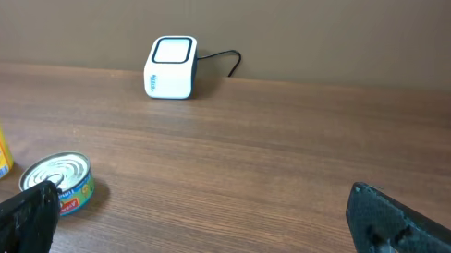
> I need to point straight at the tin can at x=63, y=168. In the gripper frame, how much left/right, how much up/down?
To center the tin can at x=63, y=168 on the tool axis, the gripper moves 16.4 cm left and 16.0 cm down.
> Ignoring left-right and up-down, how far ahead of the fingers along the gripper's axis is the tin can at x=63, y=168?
Something like 20.2 cm.
